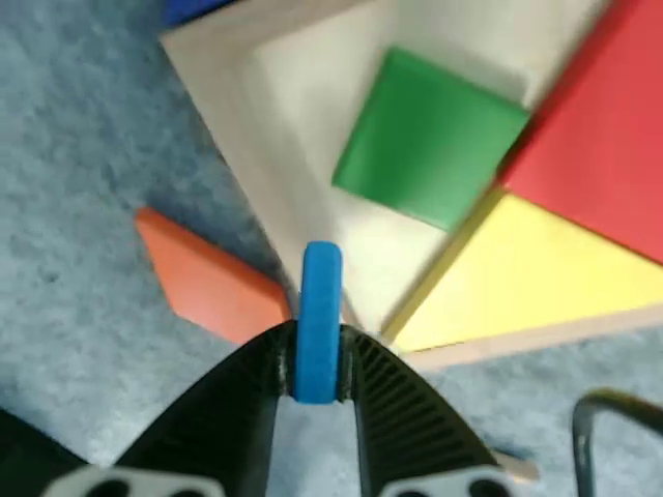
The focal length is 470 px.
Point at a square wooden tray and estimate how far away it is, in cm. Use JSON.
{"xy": [223, 94], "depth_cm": 11.6}
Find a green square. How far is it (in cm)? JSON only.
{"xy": [431, 140], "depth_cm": 11.4}
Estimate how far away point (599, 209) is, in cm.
11.8
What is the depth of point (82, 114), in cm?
12.6
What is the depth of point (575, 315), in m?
0.139
